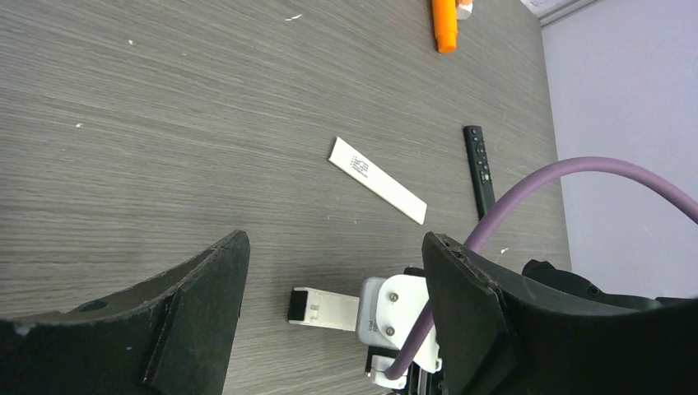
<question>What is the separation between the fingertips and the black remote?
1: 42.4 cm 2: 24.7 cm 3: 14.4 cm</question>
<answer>1</answer>
